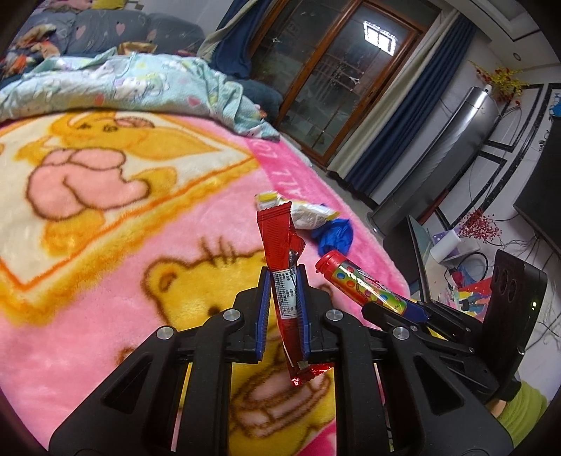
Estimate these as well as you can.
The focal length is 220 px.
> what is distance of the red snack wrapper at (281, 246) to the camera
Answer in centimetres.
10.9 cm
> Range to pixel (399, 231) (centimetres)?
127.9 cm
> Where in the image can you see the pink bear blanket?
(105, 246)
> From the camera, how far is pixel (266, 365) (centimetres)?
14.5 cm
